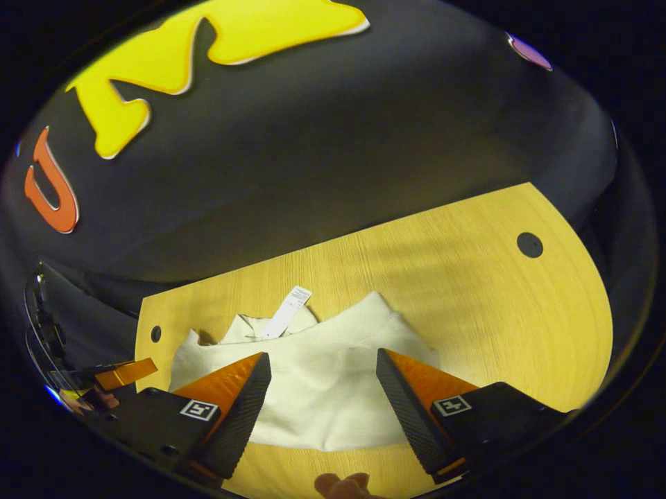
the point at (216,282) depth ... 47.9 centimeters
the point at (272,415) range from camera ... 24.5 centimeters
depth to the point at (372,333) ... 30.1 centimeters
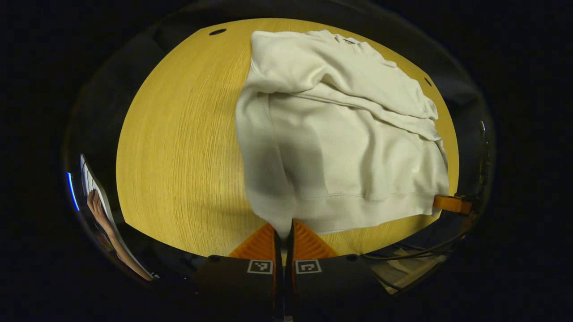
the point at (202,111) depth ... 17.1 centimeters
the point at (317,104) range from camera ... 15.5 centimeters
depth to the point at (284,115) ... 15.5 centimeters
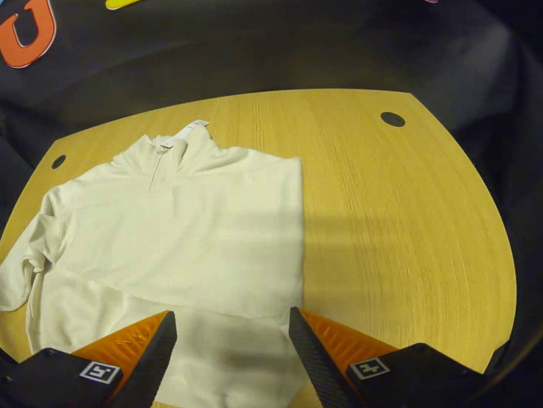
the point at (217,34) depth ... 36.5 centimeters
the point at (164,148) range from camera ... 41.3 centimeters
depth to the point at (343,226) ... 30.8 centimeters
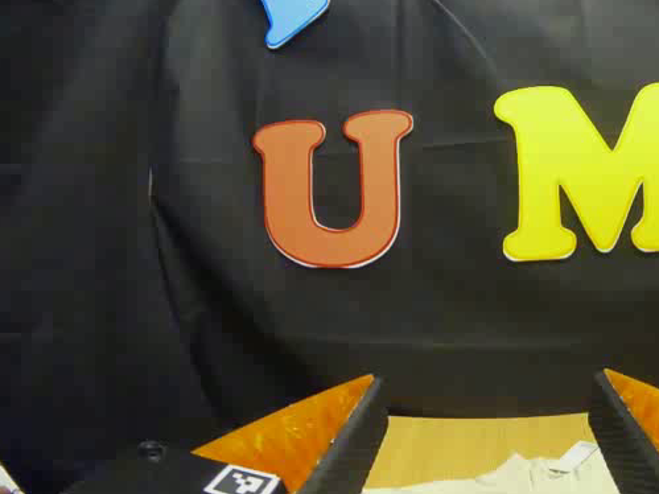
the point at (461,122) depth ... 61.1 centimeters
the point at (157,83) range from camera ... 84.5 centimeters
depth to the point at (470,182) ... 61.4 centimeters
